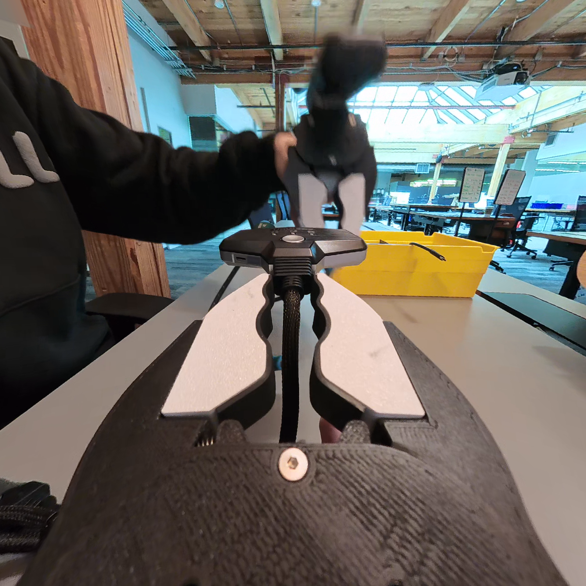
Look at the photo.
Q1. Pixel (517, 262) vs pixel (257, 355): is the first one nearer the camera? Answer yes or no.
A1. No

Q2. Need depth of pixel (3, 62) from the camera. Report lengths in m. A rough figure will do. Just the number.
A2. 0.27

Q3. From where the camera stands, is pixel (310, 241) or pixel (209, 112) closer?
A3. pixel (310, 241)

